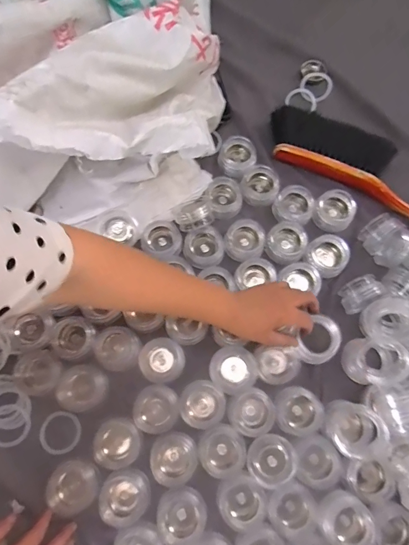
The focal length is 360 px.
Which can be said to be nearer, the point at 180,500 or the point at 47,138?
the point at 47,138

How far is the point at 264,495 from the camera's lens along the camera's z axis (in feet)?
1.54

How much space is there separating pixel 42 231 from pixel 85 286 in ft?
0.23

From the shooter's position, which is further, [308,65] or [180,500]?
[308,65]

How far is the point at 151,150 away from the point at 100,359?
302 mm

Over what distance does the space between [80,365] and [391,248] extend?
489mm

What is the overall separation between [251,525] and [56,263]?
0.41 meters

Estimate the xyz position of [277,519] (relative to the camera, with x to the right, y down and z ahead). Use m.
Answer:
(0.093, 0.312, 0.455)

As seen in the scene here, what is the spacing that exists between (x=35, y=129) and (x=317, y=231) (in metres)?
0.44

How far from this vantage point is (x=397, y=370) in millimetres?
487

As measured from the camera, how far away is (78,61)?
41.5 centimetres

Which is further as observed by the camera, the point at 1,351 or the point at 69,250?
the point at 1,351

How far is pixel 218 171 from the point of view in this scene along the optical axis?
63.8 centimetres

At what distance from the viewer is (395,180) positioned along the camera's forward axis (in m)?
0.63

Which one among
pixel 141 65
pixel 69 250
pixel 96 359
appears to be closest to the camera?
pixel 69 250

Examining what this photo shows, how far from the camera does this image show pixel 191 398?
19.52 inches

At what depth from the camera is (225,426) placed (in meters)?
0.50

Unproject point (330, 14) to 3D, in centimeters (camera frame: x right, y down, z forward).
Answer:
(27.9, -57.3, 79.9)

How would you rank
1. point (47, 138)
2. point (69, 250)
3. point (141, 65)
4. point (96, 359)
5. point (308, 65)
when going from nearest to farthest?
point (69, 250) < point (47, 138) < point (141, 65) < point (96, 359) < point (308, 65)

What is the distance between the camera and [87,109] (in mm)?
449

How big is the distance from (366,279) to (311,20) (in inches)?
25.79

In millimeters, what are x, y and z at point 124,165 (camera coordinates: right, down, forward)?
(-133, -178, 600)

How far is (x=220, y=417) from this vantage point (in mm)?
500
